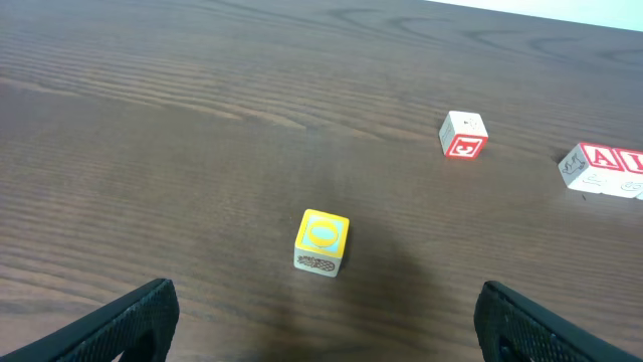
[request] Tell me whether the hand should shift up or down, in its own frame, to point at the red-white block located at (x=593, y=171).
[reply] Move down.
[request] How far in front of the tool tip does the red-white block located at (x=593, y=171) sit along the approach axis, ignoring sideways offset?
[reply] About 7.1 inches along the axis.
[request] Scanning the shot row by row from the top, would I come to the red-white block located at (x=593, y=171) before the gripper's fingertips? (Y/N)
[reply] Y.
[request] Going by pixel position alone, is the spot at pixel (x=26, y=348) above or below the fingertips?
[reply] In the image, the spot at pixel (x=26, y=348) is below the fingertips.
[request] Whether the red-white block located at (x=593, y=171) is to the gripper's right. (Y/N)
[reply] Y
